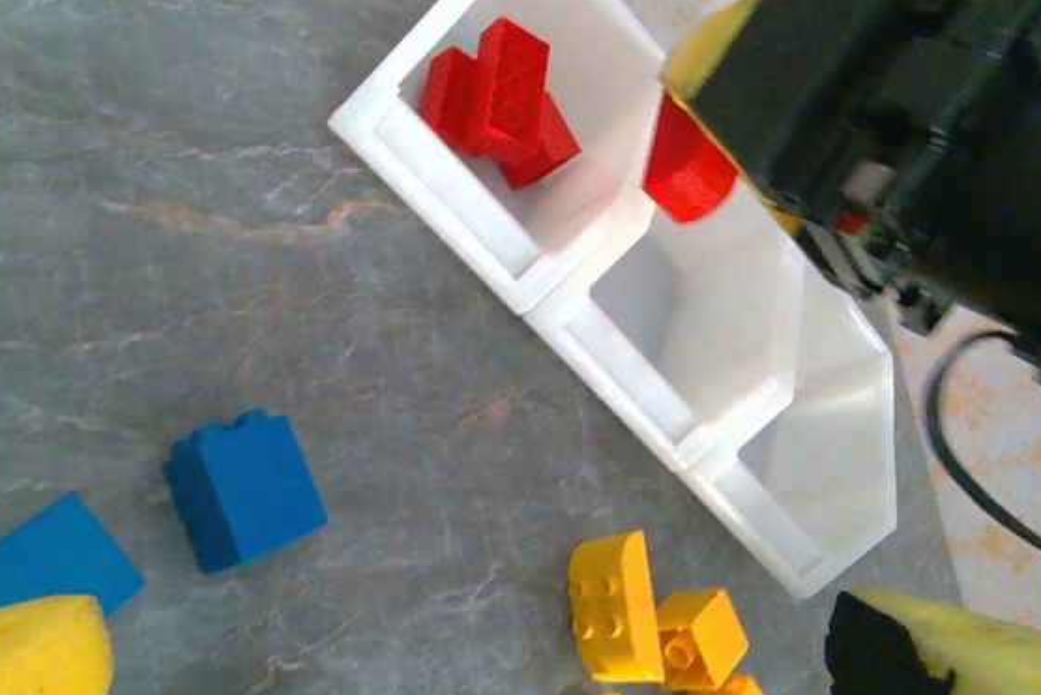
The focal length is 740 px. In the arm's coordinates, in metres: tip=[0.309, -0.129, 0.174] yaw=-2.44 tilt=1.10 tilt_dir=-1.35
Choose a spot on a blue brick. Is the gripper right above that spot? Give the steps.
Blue brick: at (244, 487)
Going straight down, the gripper lands at: (79, 677)
Error right in the picture ~ 0.028 m
Error up in the picture ~ 0.053 m
Picture right, in the arm's axes = (cos(yaw), sin(yaw)) = (cos(-2.44), sin(-2.44)) = (-0.764, -0.645)
Picture up, in the arm's axes = (-sin(yaw), cos(yaw)) = (0.645, -0.764)
Move = error right * picture right + error up * picture up = 0.028 * (-0.764, -0.645) + 0.053 * (0.645, -0.764) = (0.013, -0.059) m
Target = tip + move = (0.309, -0.129) + (0.013, -0.059) = (0.322, -0.188) m
Distance to move = sqrt(0.013**2 + (-0.059)**2) = 0.060 m
Lined up (within 0.02 m)? 0.060 >= 0.02, so no
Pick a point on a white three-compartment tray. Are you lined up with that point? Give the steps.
White three-compartment tray: at (744, 369)
Going straight down, the gripper lands at: (79, 677)
Error right in the picture ~ 0.275 m
Error up in the picture ~ 0.153 m
Picture right, in the arm's axes = (cos(yaw), sin(yaw)) = (cos(-2.44), sin(-2.44)) = (-0.764, -0.645)
Picture up, in the arm's axes = (-sin(yaw), cos(yaw)) = (0.645, -0.764)
Move = error right * picture right + error up * picture up = 0.275 * (-0.764, -0.645) + 0.153 * (0.645, -0.764) = (-0.111, -0.294) m
Target = tip + move = (0.309, -0.129) + (-0.111, -0.294) = (0.198, -0.423) m
Distance to move = sqrt((-0.111)**2 + (-0.294)**2) = 0.314 m
Lined up (within 0.02 m)? 0.314 >= 0.02, so no
